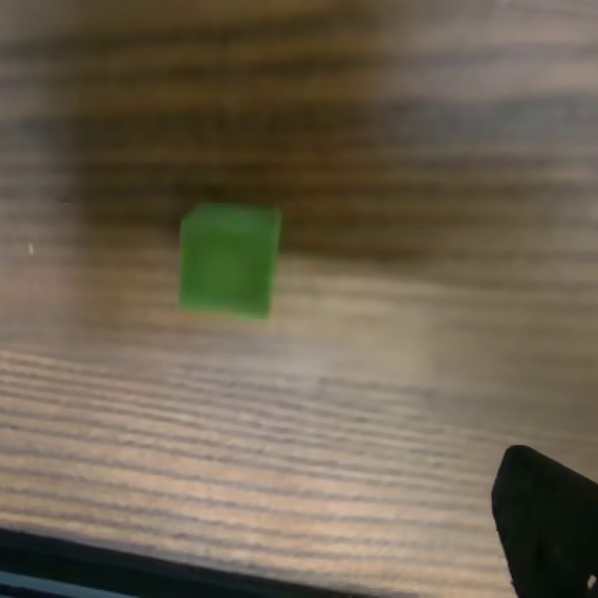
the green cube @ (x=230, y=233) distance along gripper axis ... 61 mm.
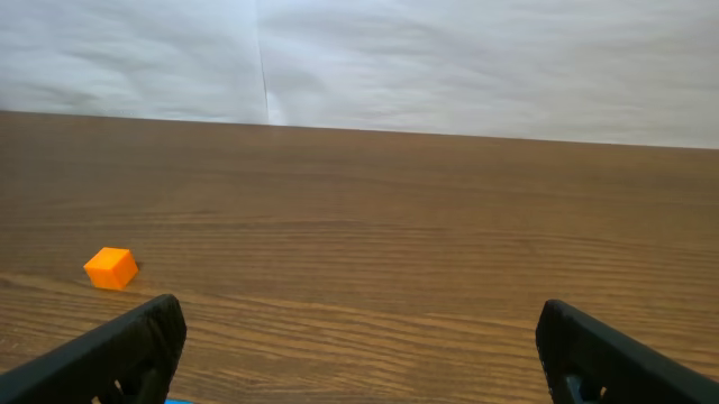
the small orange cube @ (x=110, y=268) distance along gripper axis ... 178 mm.
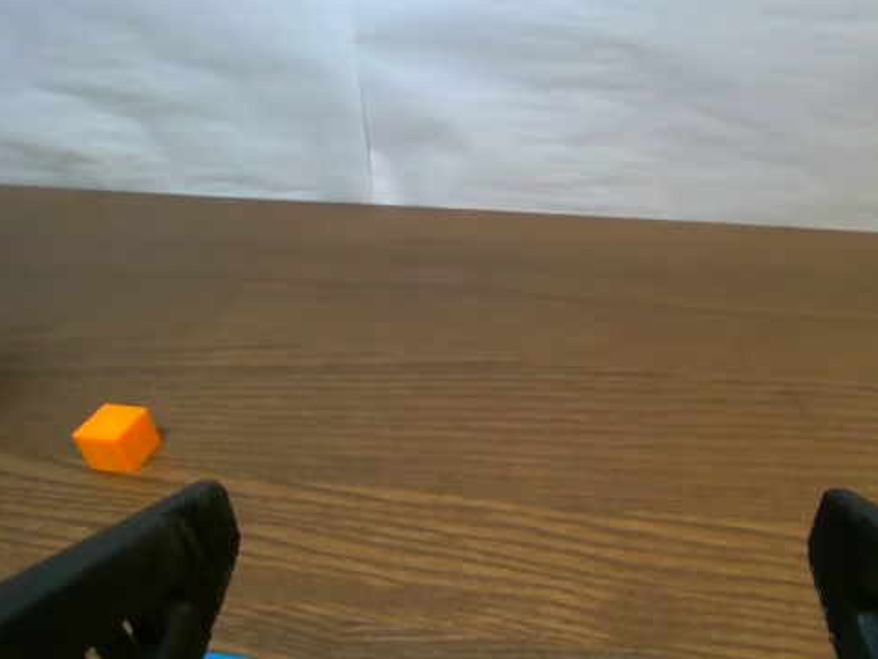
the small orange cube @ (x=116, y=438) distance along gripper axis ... 178 mm.
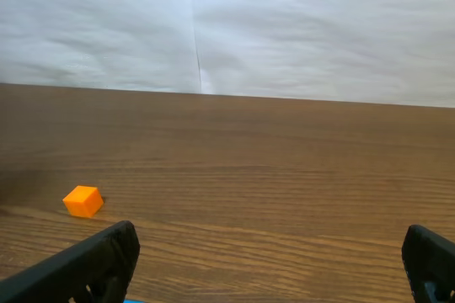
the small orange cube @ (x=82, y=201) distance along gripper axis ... 178 mm.
